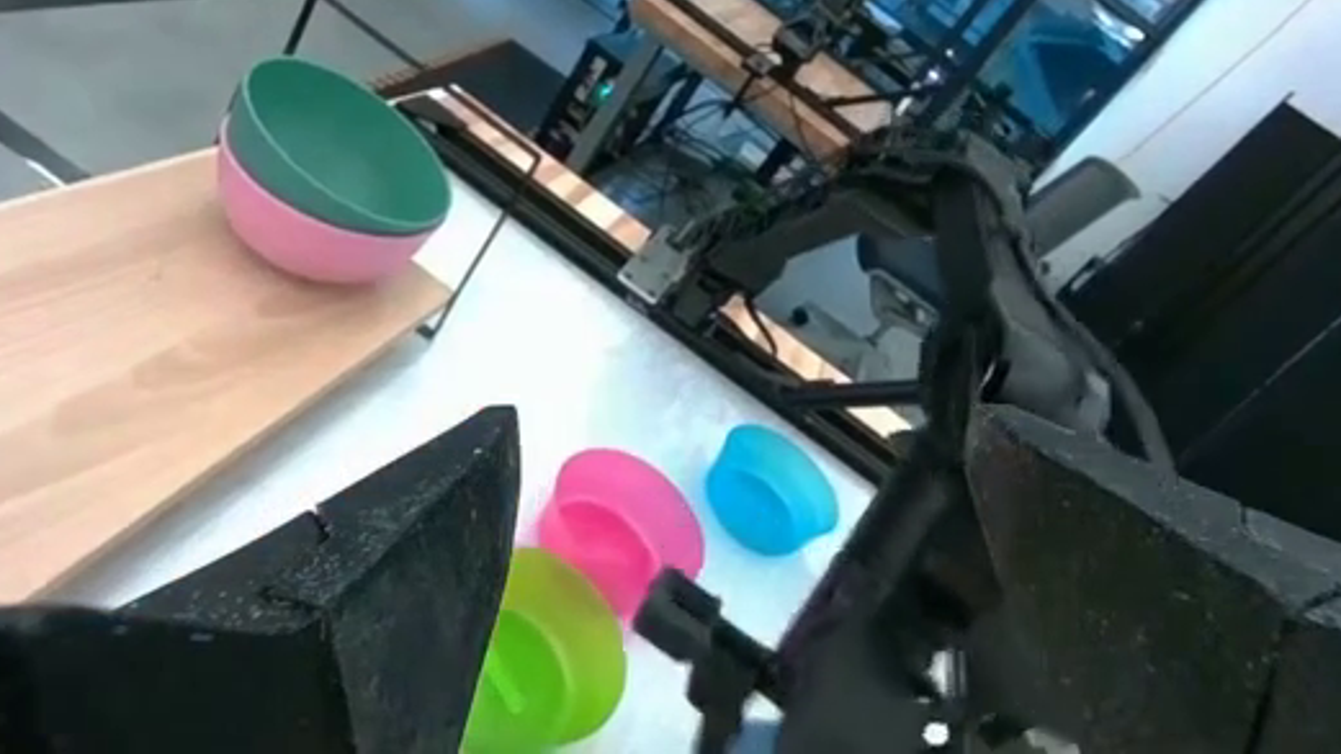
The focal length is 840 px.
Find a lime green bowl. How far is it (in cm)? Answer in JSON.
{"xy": [552, 672], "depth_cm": 48.7}
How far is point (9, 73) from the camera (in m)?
1.802
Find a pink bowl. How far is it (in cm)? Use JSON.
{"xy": [323, 253], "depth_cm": 53.7}
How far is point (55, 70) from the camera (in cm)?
188.7
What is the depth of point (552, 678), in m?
0.484
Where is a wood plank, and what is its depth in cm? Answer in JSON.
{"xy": [73, 320], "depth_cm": 43.7}
